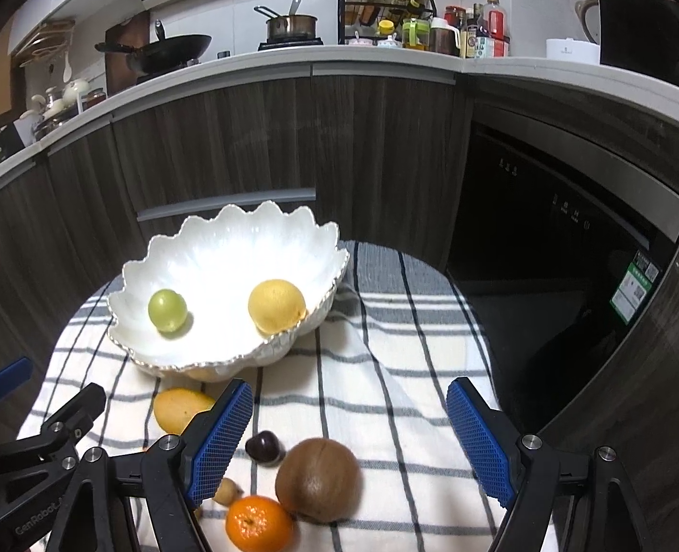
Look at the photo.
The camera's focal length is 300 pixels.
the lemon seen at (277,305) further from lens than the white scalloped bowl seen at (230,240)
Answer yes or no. no
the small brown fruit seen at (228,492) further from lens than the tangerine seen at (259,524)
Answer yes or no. yes
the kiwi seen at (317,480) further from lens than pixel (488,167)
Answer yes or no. no
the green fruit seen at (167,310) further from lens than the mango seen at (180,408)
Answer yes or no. yes
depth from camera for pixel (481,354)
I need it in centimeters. The camera is 27.6 centimeters from pixel (481,354).
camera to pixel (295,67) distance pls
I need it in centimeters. Approximately 57.3 centimeters.
